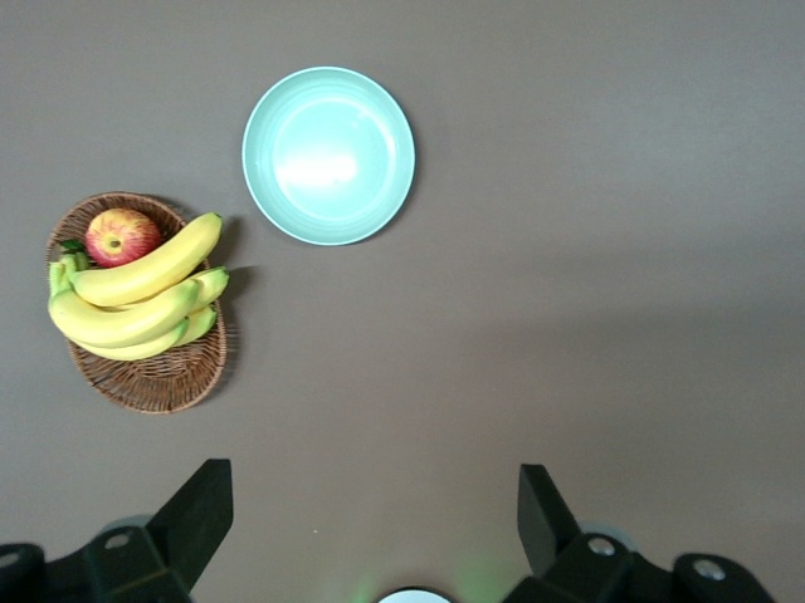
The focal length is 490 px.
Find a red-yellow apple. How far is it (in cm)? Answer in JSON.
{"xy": [121, 235], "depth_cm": 53.5}
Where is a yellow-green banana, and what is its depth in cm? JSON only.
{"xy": [127, 283], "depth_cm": 52.5}
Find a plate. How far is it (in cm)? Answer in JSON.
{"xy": [328, 138], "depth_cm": 57.0}
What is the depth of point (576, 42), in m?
0.544
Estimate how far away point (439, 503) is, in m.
0.666
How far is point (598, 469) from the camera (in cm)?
64.7
